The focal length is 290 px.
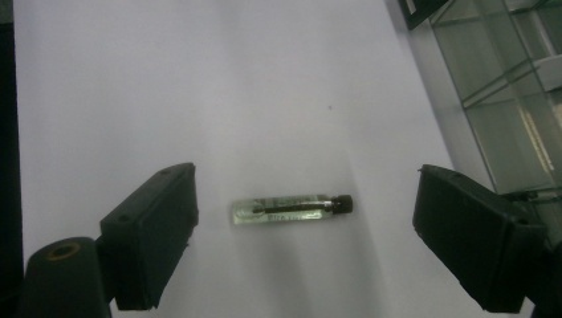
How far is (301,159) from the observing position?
135mm

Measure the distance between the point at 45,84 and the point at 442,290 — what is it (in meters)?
0.206

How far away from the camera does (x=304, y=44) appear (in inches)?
5.85

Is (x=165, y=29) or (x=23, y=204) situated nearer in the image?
(x=23, y=204)

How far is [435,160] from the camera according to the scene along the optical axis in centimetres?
14.0

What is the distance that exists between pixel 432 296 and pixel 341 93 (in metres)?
0.102

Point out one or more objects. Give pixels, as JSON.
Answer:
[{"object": "small clear glass vial", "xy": [292, 210]}]

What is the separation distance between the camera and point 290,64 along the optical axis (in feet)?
0.478

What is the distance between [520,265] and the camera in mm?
60

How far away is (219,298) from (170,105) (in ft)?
0.295

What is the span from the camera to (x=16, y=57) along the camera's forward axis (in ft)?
0.451

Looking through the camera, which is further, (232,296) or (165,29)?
(165,29)

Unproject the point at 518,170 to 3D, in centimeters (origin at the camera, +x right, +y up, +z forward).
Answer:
(9.9, -0.5, 11.9)

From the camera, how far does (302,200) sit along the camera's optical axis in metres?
0.128

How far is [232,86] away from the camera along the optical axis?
14.1cm

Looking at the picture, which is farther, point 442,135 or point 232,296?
point 442,135

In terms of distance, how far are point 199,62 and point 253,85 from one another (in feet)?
0.097

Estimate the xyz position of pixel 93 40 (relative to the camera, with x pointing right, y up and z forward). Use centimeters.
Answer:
(-9.3, 5.9, 14.2)
